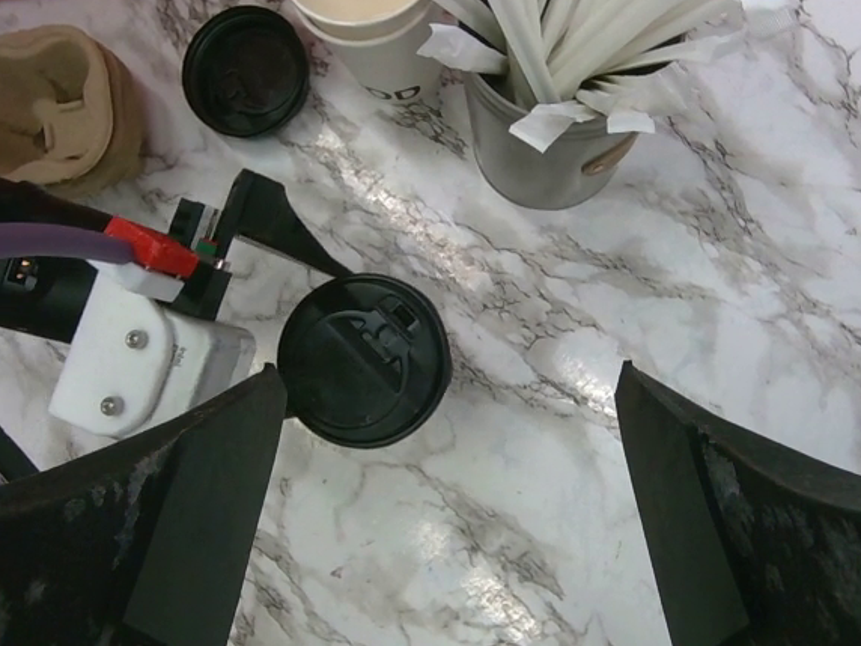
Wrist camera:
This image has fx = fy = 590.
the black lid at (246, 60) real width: 9.2cm
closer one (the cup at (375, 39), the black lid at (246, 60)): The cup
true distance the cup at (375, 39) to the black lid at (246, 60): 15.8cm
